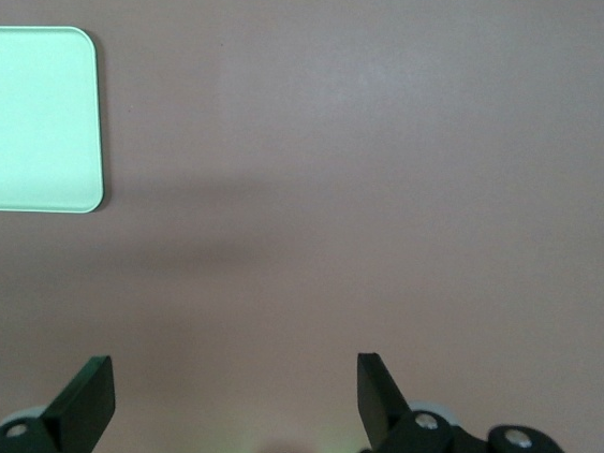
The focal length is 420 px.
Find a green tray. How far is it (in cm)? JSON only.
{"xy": [9, 136], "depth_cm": 61.6}
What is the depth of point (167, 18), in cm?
57.1
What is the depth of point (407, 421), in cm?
10.5
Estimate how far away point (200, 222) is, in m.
0.629
